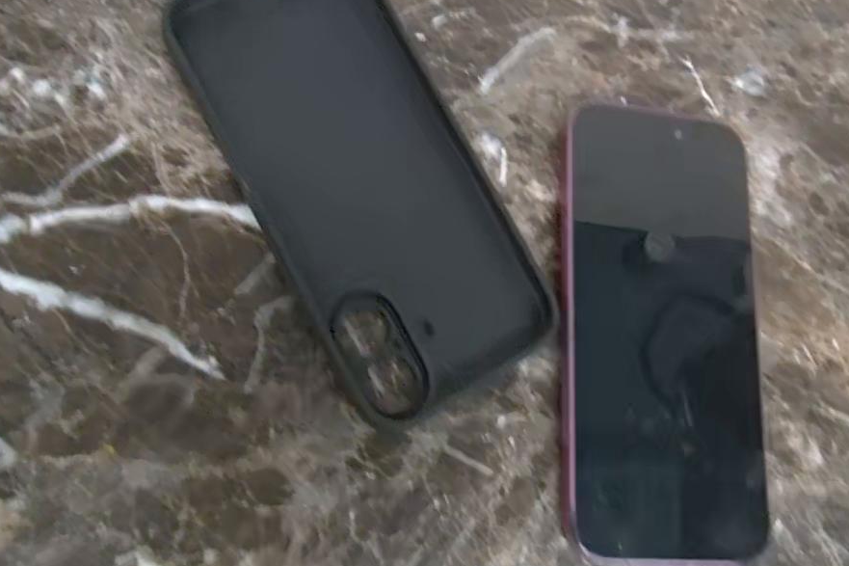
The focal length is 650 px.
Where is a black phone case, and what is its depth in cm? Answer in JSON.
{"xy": [376, 207], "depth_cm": 21.3}
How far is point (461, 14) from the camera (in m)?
0.24
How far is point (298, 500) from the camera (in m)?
0.19
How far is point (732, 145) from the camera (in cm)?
24.0
